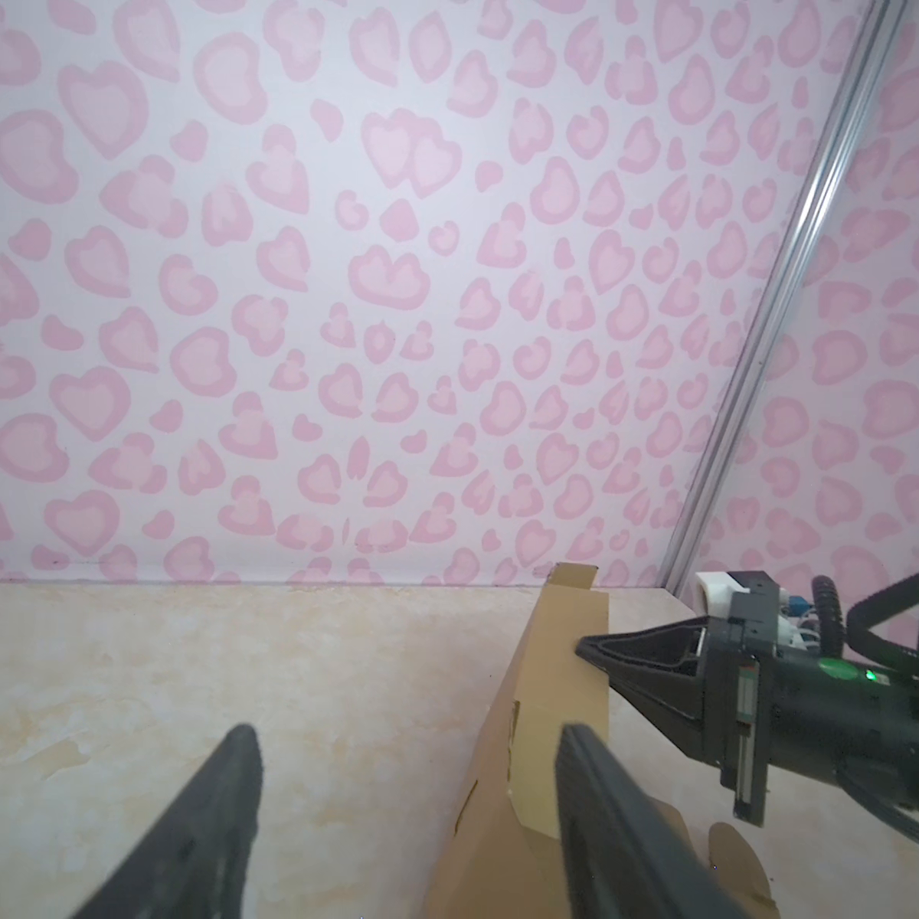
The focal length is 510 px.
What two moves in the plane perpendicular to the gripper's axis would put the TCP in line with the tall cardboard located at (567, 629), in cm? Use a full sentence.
It's 10.7 centimetres to the right and 16.6 centimetres down in the gripper's frame.
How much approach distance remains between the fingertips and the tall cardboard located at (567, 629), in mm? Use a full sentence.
The axial distance from the jaws to the tall cardboard located at (567, 629) is 198 millimetres.
